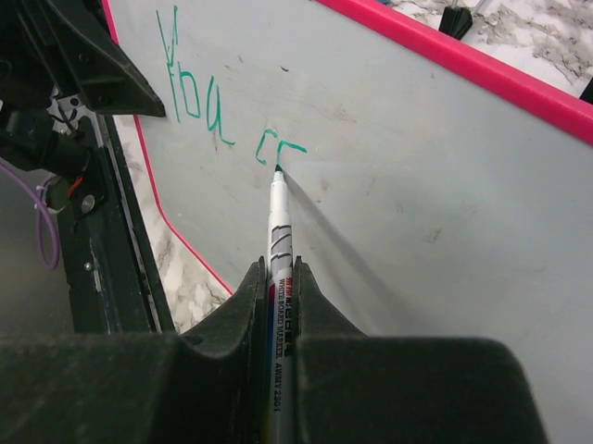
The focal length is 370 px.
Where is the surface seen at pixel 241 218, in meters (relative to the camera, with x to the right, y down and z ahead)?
(-0.039, -0.004, 0.245)

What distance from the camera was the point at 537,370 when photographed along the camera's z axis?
5.13 inches

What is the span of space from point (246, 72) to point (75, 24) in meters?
0.16

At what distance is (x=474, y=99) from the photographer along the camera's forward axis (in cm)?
10.0

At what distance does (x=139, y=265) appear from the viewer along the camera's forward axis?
0.49m

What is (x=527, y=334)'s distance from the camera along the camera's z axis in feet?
0.41

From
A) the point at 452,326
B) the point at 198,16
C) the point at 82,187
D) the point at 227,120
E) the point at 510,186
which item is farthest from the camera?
the point at 82,187

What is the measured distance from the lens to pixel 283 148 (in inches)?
6.78

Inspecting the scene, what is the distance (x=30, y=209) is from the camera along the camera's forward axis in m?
0.64

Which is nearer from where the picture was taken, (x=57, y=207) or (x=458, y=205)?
(x=458, y=205)

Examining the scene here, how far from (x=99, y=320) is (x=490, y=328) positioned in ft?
1.63

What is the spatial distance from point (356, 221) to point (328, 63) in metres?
0.07

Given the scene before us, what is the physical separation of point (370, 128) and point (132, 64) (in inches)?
7.64

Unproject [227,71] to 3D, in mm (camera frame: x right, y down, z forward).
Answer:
(-35, -74, 175)

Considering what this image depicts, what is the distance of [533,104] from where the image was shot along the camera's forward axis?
0.09 metres

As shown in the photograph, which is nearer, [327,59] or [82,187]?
[327,59]

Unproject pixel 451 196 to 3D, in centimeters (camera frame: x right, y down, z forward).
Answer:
(5.1, -0.9, 12.0)

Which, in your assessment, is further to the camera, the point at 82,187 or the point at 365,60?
the point at 82,187

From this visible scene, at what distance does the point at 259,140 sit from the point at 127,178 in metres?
0.44

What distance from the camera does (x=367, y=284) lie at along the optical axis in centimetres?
17.6

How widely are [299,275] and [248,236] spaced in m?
0.13

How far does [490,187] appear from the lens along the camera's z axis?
0.358 ft

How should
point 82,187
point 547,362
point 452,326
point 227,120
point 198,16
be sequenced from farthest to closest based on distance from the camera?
point 82,187
point 227,120
point 198,16
point 452,326
point 547,362
